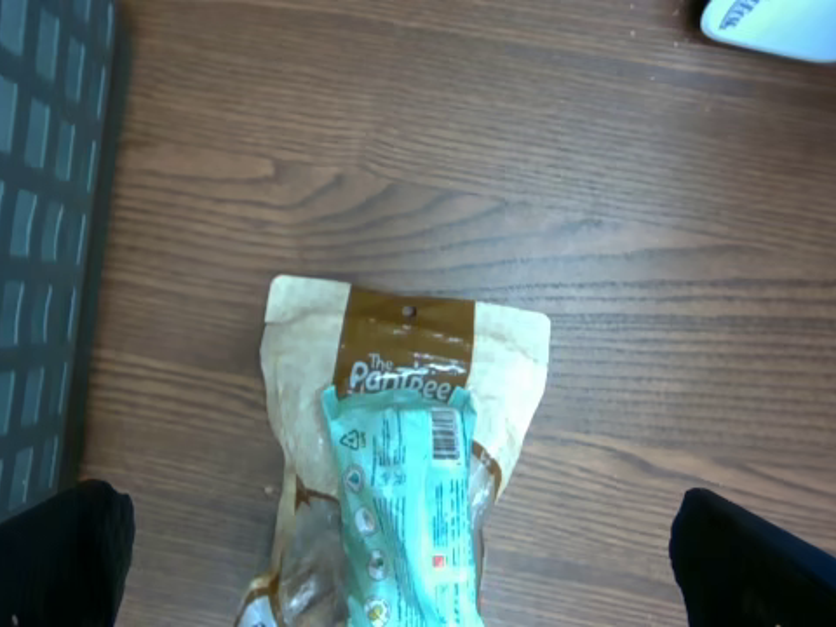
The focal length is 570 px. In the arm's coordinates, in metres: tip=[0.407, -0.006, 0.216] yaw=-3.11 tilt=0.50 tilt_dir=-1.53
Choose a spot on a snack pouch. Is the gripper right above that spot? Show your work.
Snack pouch: pixel (380, 357)
Where the gripper would land: (395, 399)
Offset right in the picture: about -0.008 m
Offset up in the picture: about 0.019 m
Picture right, in the arm's axes = (cos(yaw), sin(yaw)) = (cos(-3.11), sin(-3.11)) = (-1.000, -0.032)
Picture up, in the arm's axes = (-sin(yaw), cos(yaw)) = (0.032, -1.000)
Move = offset right * picture right + offset up * picture up = -0.008 * (-1.000, -0.032) + 0.019 * (0.032, -1.000) = (0.009, -0.019) m
Goal = tip + move = (0.407, -0.006) + (0.009, -0.019) = (0.416, -0.025) m
Distance to move = sqrt(0.009^2 + (-0.019)^2) = 0.021 m
Lined up (within 0.02 m)? 0.021 >= 0.02, so no
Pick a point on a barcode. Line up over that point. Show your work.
Barcode: pixel (446, 417)
Where the gripper would land: (395, 399)
Offset right in the picture: about 0.025 m
Offset up in the picture: about -0.009 m
Picture right, in the arm's axes = (cos(yaw), sin(yaw)) = (cos(-3.11), sin(-3.11)) = (-1.000, -0.032)
Picture up, in the arm's axes = (-sin(yaw), cos(yaw)) = (0.032, -1.000)
Move = offset right * picture right + offset up * picture up = 0.025 * (-1.000, -0.032) + (-0.009) * (0.032, -1.000) = (-0.025, 0.008) m
Goal = tip + move = (0.407, -0.006) + (-0.025, 0.008) = (0.382, 0.002) m
Distance to move = sqrt((-0.025)^2 + 0.008^2) = 0.026 m
Lined up before moving (within 0.02 m)? 0.026 >= 0.02, so no
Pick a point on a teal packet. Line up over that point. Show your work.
Teal packet: pixel (399, 432)
Where the gripper would land: (395, 399)
Offset right in the picture: about 0.002 m
Offset up in the picture: about -0.015 m
Picture right, in the arm's axes = (cos(yaw), sin(yaw)) = (cos(-3.11), sin(-3.11)) = (-1.000, -0.032)
Picture up, in the arm's axes = (-sin(yaw), cos(yaw)) = (0.032, -1.000)
Move = offset right * picture right + offset up * picture up = 0.002 * (-1.000, -0.032) + (-0.015) * (0.032, -1.000) = (-0.002, 0.015) m
Goal = tip + move = (0.407, -0.006) + (-0.002, 0.015) = (0.405, 0.009) m
Distance to move = sqrt((-0.002)^2 + 0.015^2) = 0.015 m
Lined up before moving (within 0.02 m)? 0.015 < 0.02, so yes
